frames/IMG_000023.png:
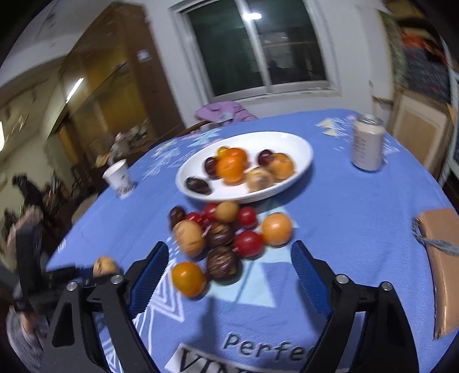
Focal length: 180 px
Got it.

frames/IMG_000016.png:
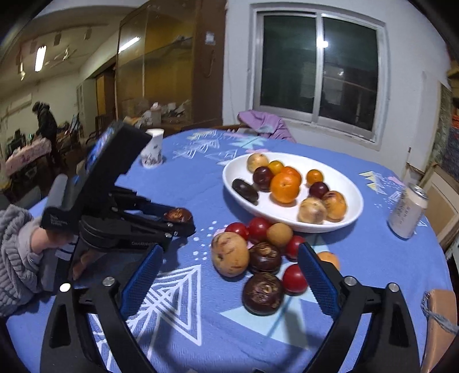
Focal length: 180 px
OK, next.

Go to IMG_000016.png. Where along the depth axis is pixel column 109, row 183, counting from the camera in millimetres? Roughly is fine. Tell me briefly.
Approximately 114 mm.

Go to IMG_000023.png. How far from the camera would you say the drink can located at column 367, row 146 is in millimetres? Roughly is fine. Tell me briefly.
216 mm from the camera.

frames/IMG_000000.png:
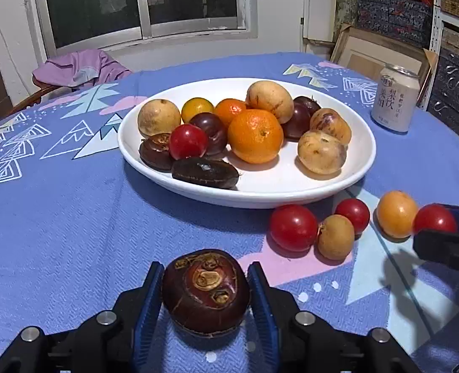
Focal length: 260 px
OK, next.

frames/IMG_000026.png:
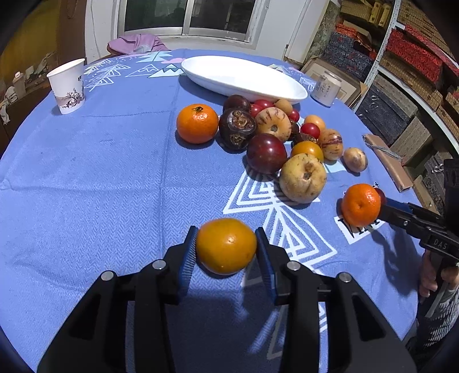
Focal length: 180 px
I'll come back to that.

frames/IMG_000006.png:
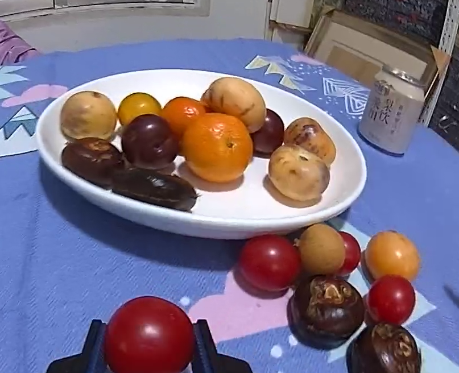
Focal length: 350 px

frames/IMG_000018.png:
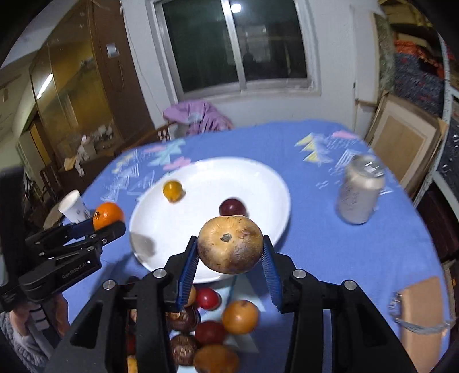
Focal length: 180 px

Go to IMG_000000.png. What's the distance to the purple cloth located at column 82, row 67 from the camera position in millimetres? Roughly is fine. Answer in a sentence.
It's about 834 mm away.

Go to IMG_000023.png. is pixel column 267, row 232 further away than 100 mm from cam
Yes

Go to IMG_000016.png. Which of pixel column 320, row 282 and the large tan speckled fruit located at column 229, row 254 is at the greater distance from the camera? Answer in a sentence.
The large tan speckled fruit located at column 229, row 254 is further away.

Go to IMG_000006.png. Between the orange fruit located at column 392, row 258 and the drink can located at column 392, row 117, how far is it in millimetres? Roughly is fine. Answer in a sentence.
I'd say 214 mm.

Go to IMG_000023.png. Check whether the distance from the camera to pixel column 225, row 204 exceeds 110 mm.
Yes

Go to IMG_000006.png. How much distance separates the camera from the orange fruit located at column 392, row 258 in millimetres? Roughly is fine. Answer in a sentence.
It's about 197 mm away.

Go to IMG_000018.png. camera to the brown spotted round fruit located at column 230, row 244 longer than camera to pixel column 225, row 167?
No

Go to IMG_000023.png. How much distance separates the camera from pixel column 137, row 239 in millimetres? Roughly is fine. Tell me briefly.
269 mm.

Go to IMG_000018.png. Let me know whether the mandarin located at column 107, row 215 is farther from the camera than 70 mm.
Yes

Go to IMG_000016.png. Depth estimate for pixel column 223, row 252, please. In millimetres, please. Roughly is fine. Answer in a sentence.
It's 166 mm away.

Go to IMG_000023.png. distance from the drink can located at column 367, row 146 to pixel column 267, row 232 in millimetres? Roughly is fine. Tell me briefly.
Close to 219 mm.

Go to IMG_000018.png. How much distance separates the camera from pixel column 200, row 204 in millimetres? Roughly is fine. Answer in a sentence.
The depth is 309 mm.

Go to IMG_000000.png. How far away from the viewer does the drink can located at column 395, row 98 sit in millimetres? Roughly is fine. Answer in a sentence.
I'd estimate 288 mm.

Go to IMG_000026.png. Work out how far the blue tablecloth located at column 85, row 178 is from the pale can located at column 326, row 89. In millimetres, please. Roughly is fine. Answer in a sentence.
They're about 506 mm apart.

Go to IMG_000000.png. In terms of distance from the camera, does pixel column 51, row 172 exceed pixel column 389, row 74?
No

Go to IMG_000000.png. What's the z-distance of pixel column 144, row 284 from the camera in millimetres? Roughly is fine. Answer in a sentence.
It's 94 mm away.

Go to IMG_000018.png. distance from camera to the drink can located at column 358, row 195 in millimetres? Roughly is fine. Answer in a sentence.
It's roughly 189 mm from the lens.

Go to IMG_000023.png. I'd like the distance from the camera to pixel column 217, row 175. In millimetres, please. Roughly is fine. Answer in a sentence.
It's 326 mm away.

